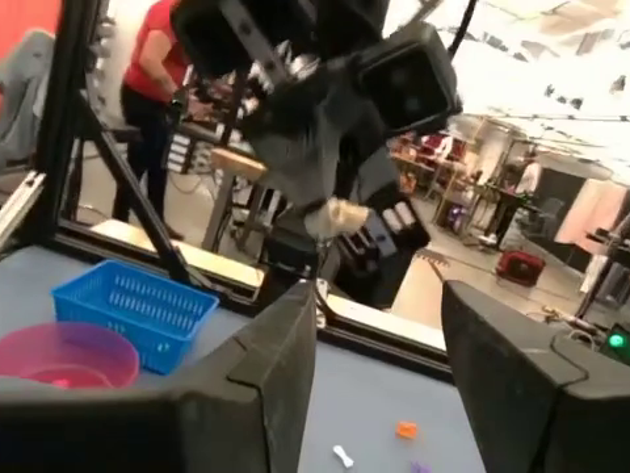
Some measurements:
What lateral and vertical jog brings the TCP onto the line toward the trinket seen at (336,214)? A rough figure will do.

1 cm left, 0 cm up

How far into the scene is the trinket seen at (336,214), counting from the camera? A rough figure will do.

17 cm

